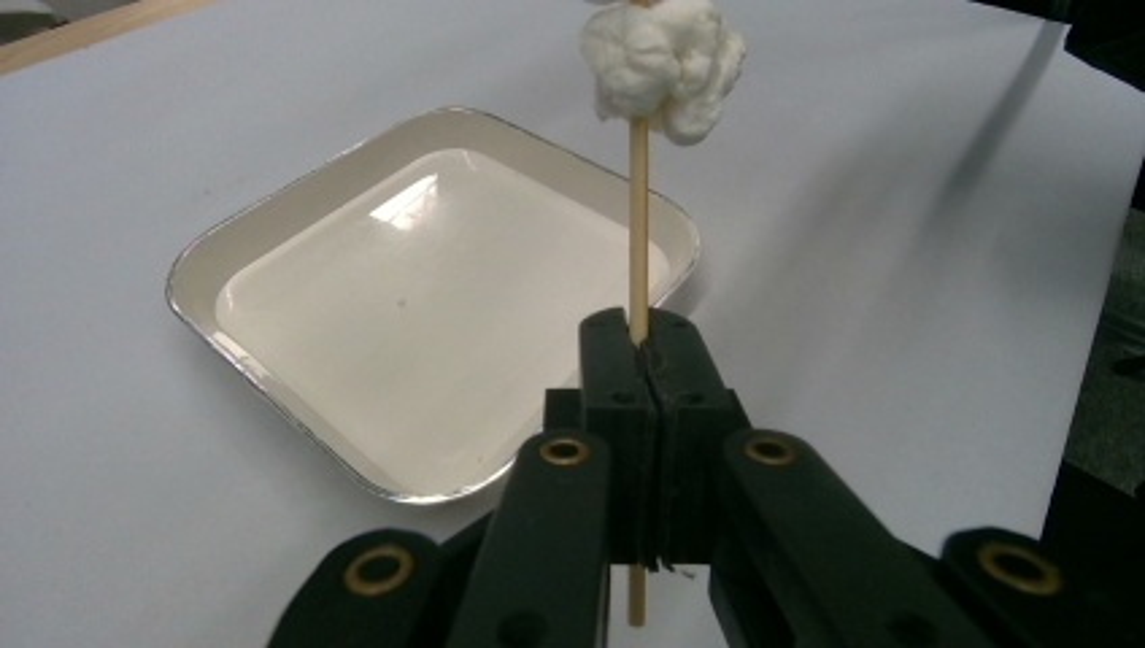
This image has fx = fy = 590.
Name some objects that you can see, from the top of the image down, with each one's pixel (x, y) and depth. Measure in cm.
- white cotton ball: [673, 63], 11.9 cm
- white square tray: [411, 303], 21.7 cm

